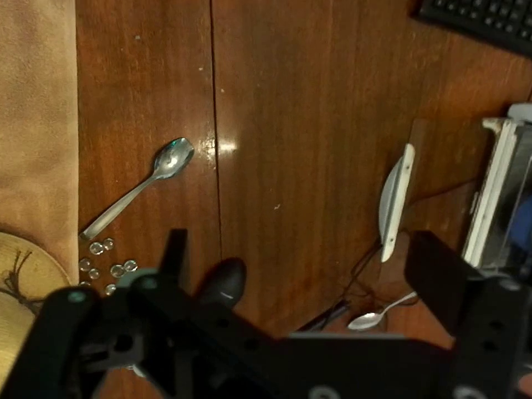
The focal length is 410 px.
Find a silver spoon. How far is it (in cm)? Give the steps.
Pixel: (174, 157)
Edge pixels: (93, 238), (189, 142)
Size in pixels = √((189 − 93)² + (238 − 142)²) = 136 px
Actual size ≈ 19.2 cm
Distance from the camera = focal length × actual size ÷ size in pixels = 410 × 19.2 ÷ 136 = 57.9 cm
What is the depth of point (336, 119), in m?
0.59
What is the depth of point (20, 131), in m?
0.51
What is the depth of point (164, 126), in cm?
54.4
